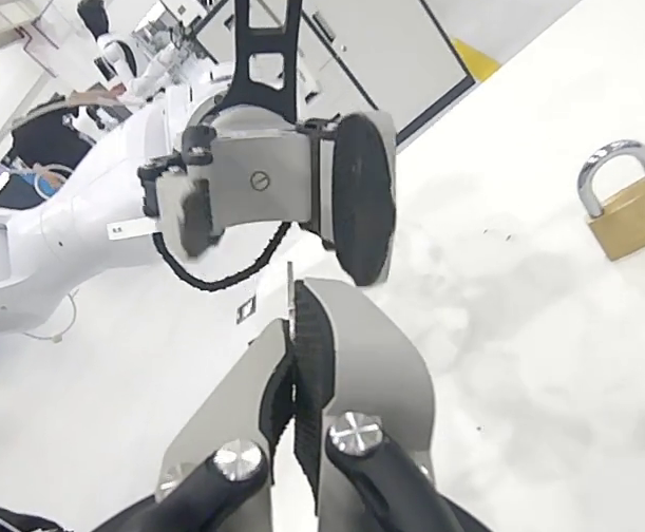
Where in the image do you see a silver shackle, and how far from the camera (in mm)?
(586, 181), 268 mm

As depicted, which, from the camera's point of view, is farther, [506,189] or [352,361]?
[506,189]

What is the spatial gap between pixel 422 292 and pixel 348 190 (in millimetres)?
200

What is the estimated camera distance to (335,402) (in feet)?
0.321

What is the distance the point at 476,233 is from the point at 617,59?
0.172 metres

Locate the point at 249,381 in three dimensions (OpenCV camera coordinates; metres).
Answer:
(-0.014, 0.024, 0.105)

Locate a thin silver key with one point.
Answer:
[290,287]

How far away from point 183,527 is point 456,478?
0.723 feet

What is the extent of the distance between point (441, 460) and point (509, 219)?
0.600 feet

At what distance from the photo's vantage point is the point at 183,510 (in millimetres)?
75

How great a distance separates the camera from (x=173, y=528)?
0.234ft

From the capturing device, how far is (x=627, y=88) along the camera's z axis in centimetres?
37.8

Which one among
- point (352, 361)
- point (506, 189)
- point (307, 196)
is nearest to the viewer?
point (352, 361)

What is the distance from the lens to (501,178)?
16.13 inches

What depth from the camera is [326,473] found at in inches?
3.47

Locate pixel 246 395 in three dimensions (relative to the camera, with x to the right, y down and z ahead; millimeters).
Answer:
(-15, 26, 101)

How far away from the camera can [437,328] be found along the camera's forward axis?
346mm

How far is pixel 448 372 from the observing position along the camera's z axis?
31.4 cm
